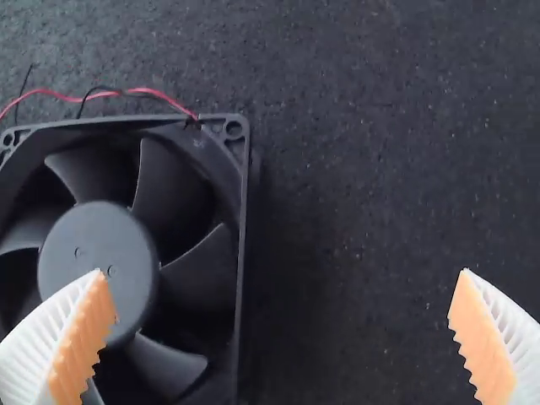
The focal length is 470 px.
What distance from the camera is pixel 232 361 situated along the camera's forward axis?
12.0cm

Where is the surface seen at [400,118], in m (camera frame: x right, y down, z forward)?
(0.048, -0.036, 0.171)

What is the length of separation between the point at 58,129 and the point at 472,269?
154mm

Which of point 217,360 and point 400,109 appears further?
point 400,109

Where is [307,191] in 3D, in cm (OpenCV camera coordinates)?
(1.1, -0.8, 16.6)

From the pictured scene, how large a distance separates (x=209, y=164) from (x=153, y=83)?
2.58 inches

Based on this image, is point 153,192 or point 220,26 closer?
point 153,192

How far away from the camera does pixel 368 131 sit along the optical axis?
0.170 meters

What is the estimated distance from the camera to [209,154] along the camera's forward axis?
0.452 feet

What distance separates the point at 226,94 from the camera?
177 mm

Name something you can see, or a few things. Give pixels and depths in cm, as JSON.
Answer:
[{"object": "hub", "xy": [96, 253], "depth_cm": 13.1}]

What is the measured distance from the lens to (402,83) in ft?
0.572

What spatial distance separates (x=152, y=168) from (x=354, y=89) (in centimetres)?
8.5

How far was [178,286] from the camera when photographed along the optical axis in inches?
5.17

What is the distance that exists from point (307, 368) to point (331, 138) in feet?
0.273

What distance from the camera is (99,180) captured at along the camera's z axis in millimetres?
142

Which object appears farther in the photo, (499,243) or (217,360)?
(499,243)

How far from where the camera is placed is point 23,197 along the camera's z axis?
0.141 meters
